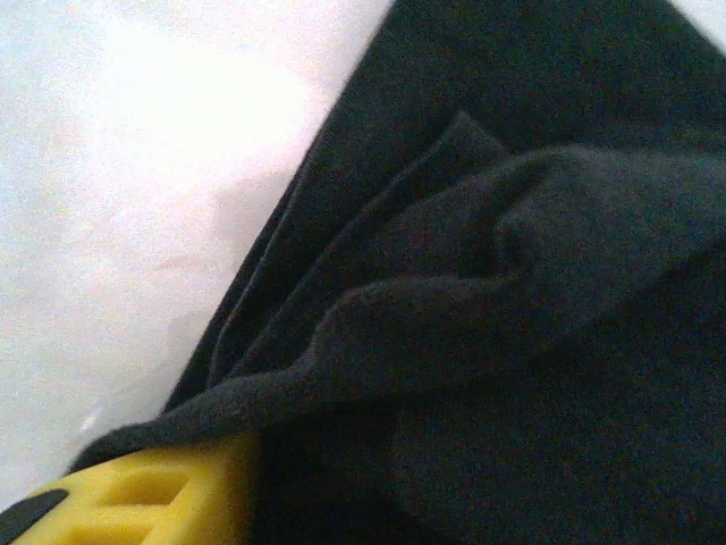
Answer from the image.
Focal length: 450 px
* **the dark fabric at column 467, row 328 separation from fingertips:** 36 mm
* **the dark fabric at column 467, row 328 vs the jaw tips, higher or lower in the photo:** higher
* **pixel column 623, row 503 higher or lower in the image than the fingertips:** lower
